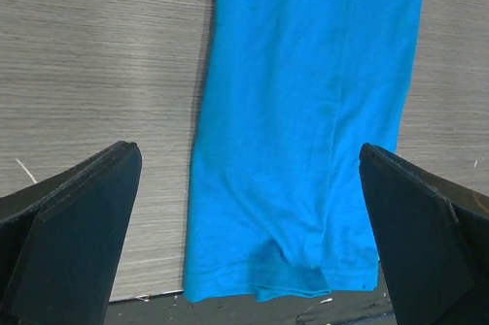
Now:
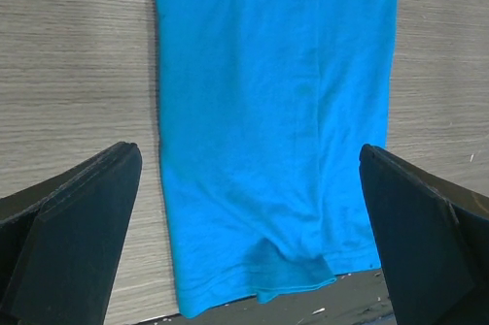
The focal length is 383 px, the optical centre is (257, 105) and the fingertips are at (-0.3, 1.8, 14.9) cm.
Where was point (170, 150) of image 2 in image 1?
[203, 141]
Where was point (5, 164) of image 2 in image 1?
[56, 137]
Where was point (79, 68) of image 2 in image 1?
[123, 57]
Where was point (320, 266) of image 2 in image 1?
[317, 276]
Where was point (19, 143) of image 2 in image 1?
[70, 119]
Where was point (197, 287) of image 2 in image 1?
[205, 274]
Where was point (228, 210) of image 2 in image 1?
[244, 205]
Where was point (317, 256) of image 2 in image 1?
[315, 268]
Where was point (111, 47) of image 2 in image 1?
[151, 40]
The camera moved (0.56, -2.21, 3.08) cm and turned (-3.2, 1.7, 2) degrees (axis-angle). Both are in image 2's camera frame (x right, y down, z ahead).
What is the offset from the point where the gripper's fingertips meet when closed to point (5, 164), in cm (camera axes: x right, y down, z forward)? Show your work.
In image 1: (56, 137)
Lens distortion: small
Corrected for the turn = (56, 137) rotated by (3.2, -1.7, -2) degrees = (43, 123)
Disparity in y = 123 − 164 = -41 px
Pixels from centre = 123 − 105 = 18 px
Depth = (focal length × move down − pixels from centre × move ahead) ÷ disparity = (383 × (-2.21) − 18 × 3.08) ÷ (-41) = (-846.43 − 55.44) ÷ (-41) = -901.87 ÷ (-41) = 22.0 cm
Right of the camera ≈ -14.7 cm
Down from the camera ≈ 3.4 cm
Offset = (right, down, depth) − fingertips = (-14.7, 3.4, 22.0) − (-0.3, 1.8, 14.9) = (-14.4, 1.6, 7.1) cm
Would closing now pinch that exact spot? no
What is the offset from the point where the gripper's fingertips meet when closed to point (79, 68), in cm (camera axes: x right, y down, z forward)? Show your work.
In image 1: (123, 57)
Lens distortion: small
Corrected for the turn = (123, 57) rotated by (3.2, -1.7, -2) degrees = (107, 39)
Disparity in y = 39 − 68 = -29 px
Pixels from centre = 39 − 105 = -66 px
Depth = (focal length × move down − pixels from centre × move ahead) ÷ disparity = (383 × (-2.21) − (-66) × 3.08) ÷ (-29) = (-846.43 − (-203.28)) ÷ (-29) = -643.15 ÷ (-29) = 22.2 cm
Right of the camera = (x − centre x) × depth ÷ focal length = (79 − 257) × 22.2 ÷ 383 = -10.3 cm
Down from the camera = (y − centre y) × depth ÷ focal length = (68 − 105) × 22.2 ÷ 383 = -2.1 cm
Offset = (right, down, depth) − fingertips = (-10.3, -2.1, 22.2) − (-0.3, 1.8, 14.9) = (-10.0, -3.9, 7.3) cm
Would closing now pinch that exact spot? no
